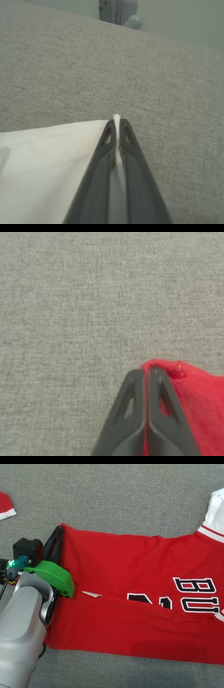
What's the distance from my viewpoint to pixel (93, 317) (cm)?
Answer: 13.2 cm.
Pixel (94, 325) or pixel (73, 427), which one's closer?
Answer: Pixel (73, 427).
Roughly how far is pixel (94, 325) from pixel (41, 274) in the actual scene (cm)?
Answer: 4.4 cm.
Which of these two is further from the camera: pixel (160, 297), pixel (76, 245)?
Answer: Pixel (76, 245).
